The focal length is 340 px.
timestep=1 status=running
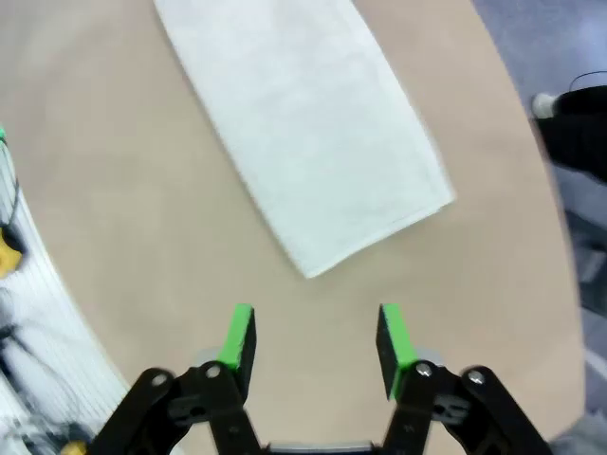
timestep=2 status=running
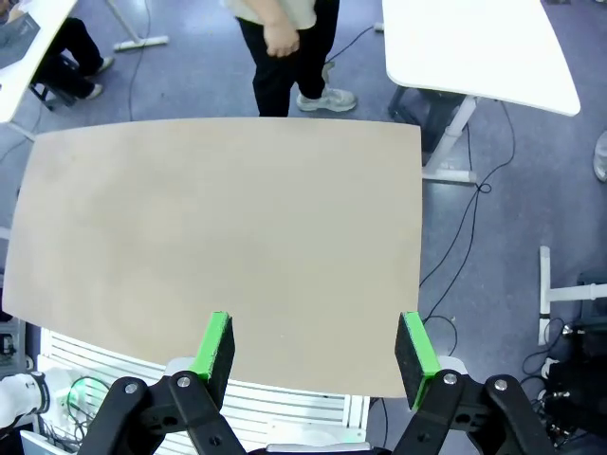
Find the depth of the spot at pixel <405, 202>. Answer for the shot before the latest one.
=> The photo places the spot at pixel <405, 202> at a depth of 327 mm.
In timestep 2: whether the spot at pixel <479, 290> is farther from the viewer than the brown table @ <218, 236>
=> Yes.
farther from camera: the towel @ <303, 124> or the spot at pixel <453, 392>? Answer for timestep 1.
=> Of the towel @ <303, 124> and the spot at pixel <453, 392>, the more remote from the camera is the towel @ <303, 124>.
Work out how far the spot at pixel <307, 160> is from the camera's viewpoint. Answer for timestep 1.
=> The camera is separated from the spot at pixel <307, 160> by 325 mm.
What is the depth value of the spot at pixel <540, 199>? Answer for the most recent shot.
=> The distance from the camera to the spot at pixel <540, 199> is 1528 mm.
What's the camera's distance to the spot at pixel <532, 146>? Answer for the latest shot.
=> The spot at pixel <532, 146> appears at a camera distance of 1589 mm.
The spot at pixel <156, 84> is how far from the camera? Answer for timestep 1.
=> The camera is separated from the spot at pixel <156, 84> by 316 mm.
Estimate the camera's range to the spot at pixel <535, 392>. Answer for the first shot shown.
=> The spot at pixel <535, 392> sits 365 mm from the camera.
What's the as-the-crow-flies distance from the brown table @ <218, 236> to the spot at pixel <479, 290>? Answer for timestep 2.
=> Measured point to point, the brown table @ <218, 236> and the spot at pixel <479, 290> are 1293 mm apart.
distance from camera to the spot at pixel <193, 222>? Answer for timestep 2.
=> From the look of it, the spot at pixel <193, 222> is 750 mm from the camera.
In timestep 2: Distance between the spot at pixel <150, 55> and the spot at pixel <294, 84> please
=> From the spot at pixel <150, 55> to the spot at pixel <294, 84> it is 1117 mm.
